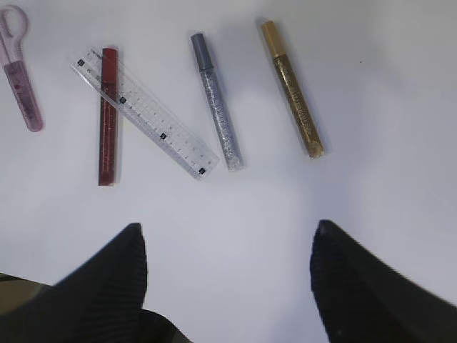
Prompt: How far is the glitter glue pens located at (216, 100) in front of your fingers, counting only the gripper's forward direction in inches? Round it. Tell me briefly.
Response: 8 inches ahead.

